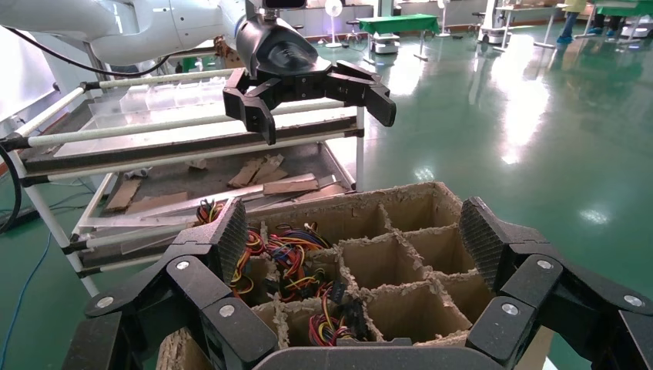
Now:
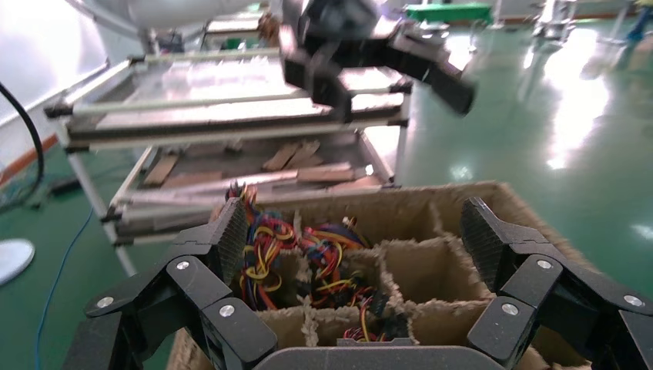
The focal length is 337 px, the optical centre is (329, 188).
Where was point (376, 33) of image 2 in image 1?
[314, 69]
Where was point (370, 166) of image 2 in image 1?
[332, 175]
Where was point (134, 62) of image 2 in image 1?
[88, 88]
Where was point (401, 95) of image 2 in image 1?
[354, 107]
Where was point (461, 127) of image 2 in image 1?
[419, 131]
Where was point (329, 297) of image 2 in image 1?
[296, 293]
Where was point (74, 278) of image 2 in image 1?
[34, 316]
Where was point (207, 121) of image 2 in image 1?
[170, 143]
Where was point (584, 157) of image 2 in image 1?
[530, 152]
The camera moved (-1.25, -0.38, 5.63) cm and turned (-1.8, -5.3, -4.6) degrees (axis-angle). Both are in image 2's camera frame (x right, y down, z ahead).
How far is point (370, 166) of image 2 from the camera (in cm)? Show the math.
Match in image 1: (332, 175)
Lens distortion: small
Without the rotation = (332, 175) rotated by (1.8, 5.3, 4.6) degrees = (365, 166)
Shift in x = 365 - 370 = -5 px, too small to triangulate
Depth by eye ≈ 154.2 cm
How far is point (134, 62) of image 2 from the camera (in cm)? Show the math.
Match in image 1: (88, 88)
Lens distortion: small
Without the rotation = (88, 88) rotated by (1.8, 5.3, 4.6) degrees = (139, 66)
Shift in x = 139 - 134 = 5 px, too small to triangulate
Depth by eye ≈ 154.1 cm
